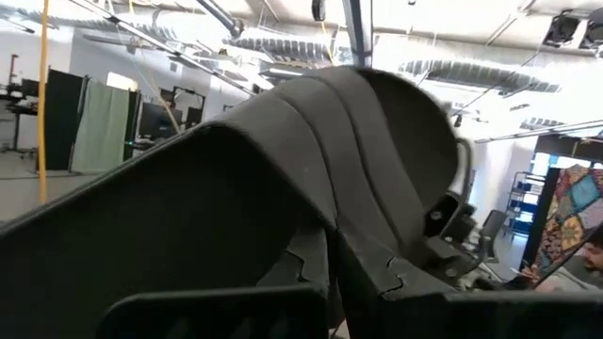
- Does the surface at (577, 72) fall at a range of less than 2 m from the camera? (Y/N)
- N
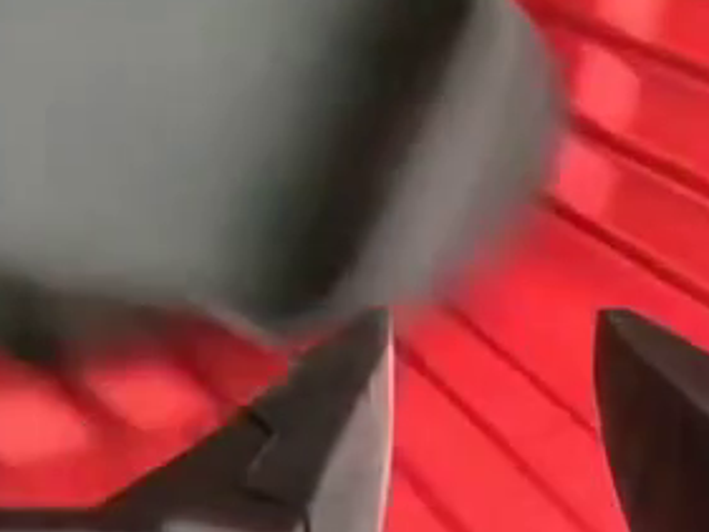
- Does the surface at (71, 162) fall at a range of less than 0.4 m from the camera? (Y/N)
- Y
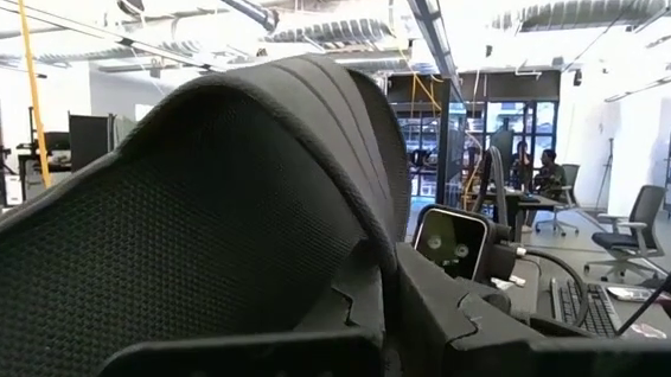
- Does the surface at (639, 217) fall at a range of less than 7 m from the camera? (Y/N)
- Y
